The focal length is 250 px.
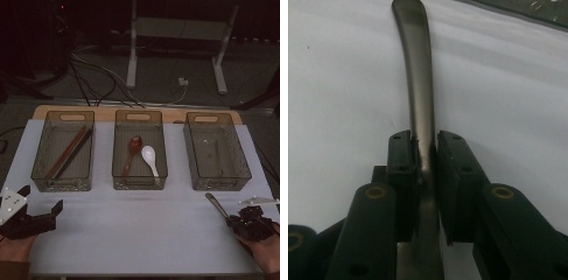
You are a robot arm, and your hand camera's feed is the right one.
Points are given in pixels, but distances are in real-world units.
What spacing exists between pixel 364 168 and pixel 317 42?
0.258 ft

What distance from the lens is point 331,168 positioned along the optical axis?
0.12 m

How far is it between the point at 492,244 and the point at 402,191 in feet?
0.09

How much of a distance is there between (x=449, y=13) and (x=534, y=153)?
9.0 centimetres

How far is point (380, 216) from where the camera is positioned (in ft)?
0.20

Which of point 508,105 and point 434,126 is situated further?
point 508,105

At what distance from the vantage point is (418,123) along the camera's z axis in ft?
0.34

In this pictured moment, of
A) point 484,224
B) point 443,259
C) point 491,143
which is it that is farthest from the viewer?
point 491,143

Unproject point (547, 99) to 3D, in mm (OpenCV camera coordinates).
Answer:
(60, -20, 136)

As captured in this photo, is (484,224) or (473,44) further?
(473,44)

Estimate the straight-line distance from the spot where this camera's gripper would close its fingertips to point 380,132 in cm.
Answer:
2.6

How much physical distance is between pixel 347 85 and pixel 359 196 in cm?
8.3

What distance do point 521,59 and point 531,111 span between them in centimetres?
3.0

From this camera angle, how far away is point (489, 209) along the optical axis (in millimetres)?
66

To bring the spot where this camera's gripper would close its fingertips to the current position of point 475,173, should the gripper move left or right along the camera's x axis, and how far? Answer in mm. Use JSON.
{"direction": "right", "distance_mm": 17}

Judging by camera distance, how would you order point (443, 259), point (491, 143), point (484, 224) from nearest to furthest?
point (484, 224) < point (443, 259) < point (491, 143)

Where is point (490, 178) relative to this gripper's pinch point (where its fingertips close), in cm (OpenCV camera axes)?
(3.3, 1.2, 1.0)

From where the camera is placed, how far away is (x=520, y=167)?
0.409 feet

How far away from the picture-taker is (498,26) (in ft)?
0.48

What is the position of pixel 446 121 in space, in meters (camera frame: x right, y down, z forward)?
(0.009, -0.009, 0.128)

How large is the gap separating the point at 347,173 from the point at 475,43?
98 millimetres

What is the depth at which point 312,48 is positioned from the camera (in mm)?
137

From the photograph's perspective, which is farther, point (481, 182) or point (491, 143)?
point (491, 143)

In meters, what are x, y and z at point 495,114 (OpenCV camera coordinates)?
(0.033, -0.013, 0.132)

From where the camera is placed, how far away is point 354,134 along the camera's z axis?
12.5 cm

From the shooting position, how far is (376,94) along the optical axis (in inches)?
5.17

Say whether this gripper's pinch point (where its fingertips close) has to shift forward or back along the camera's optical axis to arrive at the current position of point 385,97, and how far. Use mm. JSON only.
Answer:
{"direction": "forward", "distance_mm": 19}
